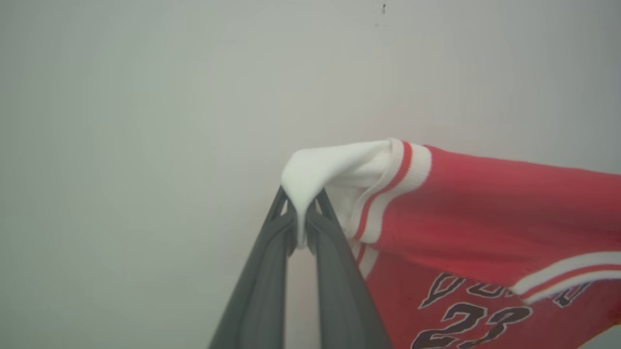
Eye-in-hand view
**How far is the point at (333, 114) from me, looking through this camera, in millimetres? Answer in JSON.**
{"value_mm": 184}

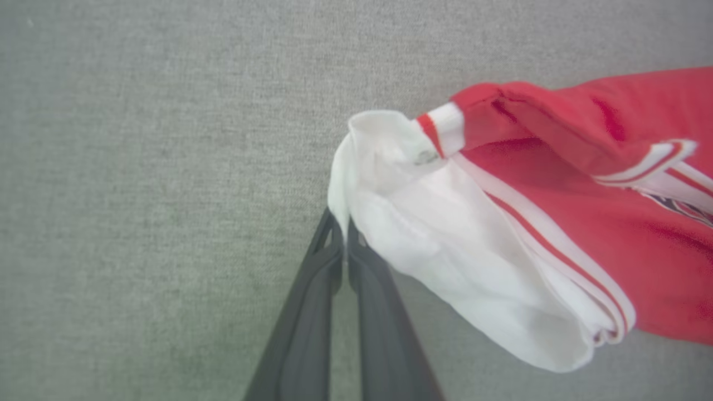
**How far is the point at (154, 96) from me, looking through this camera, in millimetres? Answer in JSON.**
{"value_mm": 123}

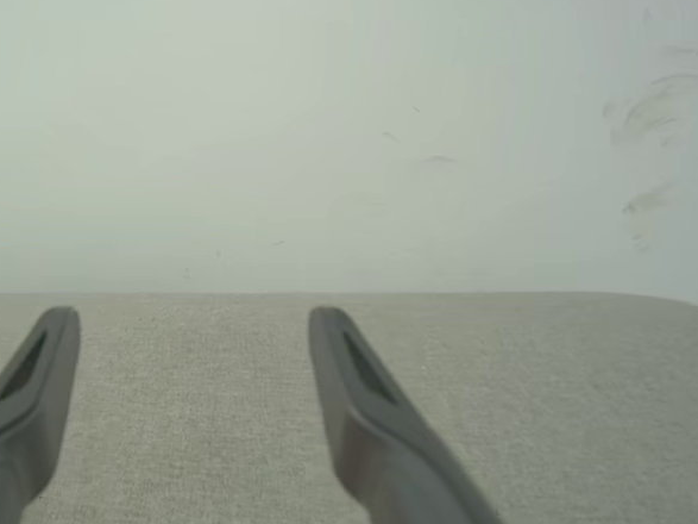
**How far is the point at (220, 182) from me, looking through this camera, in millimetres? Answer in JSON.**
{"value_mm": 622}

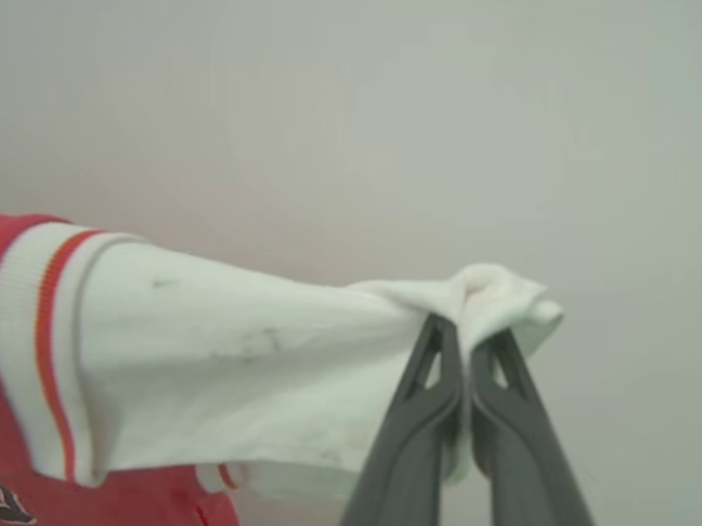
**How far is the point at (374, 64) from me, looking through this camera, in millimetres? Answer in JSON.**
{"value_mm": 312}

